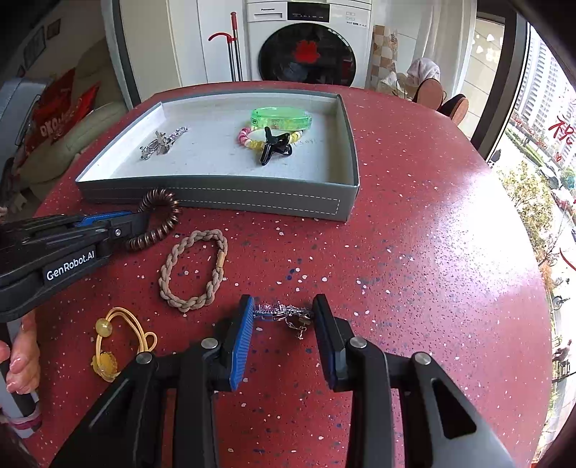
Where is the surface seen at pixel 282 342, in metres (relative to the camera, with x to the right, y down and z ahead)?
(0.001, 0.055, 0.118)

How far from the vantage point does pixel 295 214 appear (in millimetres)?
165

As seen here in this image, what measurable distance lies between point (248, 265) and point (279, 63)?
1.17m

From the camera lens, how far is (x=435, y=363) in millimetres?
56

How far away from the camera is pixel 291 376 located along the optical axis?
10.7 centimetres

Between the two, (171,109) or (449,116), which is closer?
(171,109)

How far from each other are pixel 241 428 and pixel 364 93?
0.53 metres

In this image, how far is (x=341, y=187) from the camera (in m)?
0.14

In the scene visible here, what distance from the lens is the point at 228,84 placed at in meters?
0.39

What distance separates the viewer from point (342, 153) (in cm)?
19.4

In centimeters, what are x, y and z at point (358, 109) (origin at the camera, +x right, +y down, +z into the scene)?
(12.8, -22.7, 30.1)

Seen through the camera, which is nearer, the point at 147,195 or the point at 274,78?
the point at 147,195

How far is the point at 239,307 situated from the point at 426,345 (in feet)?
0.39

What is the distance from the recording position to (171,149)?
227 millimetres

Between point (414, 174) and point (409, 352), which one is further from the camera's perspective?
point (414, 174)

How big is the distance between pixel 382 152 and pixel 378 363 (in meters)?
0.24

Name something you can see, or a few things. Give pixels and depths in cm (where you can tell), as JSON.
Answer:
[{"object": "red-handled mop", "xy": [236, 47]}, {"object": "braided beige hair tie", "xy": [194, 268]}, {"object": "washing machine", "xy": [306, 43]}, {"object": "small silver rhinestone clip", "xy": [284, 311], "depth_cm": 12.3}, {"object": "window", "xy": [540, 144]}, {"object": "grey tray", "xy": [252, 205], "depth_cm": 16.3}]

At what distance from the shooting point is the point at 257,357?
4.46 inches
